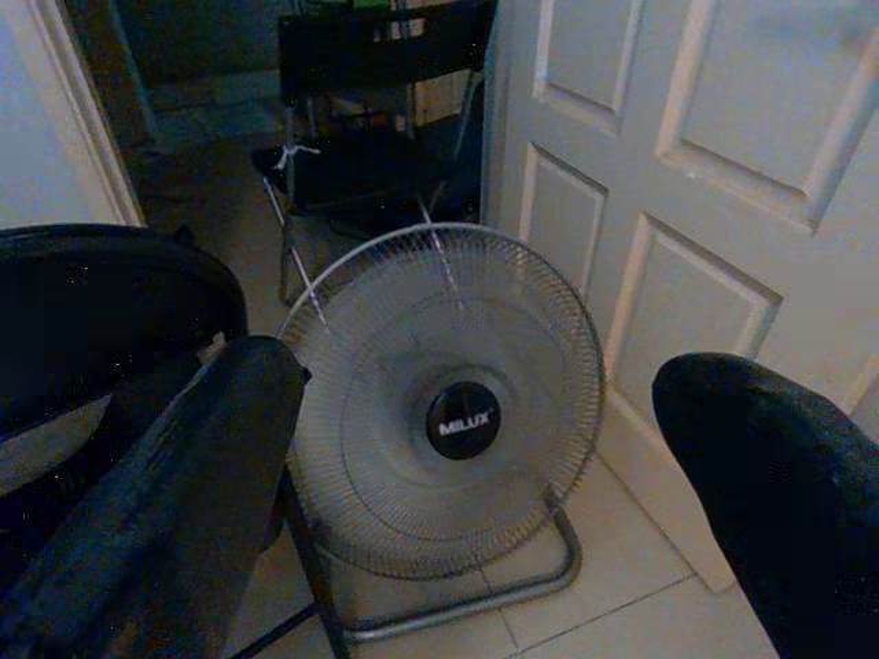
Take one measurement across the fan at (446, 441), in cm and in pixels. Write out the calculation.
Real size ≈ 43.1 cm
Endpoints: (433, 223), (455, 574)
Size in the image = √((455 - 433)² + (574 - 223)²) = 352 px
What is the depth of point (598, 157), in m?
0.790
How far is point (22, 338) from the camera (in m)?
0.319
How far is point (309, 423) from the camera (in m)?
0.595
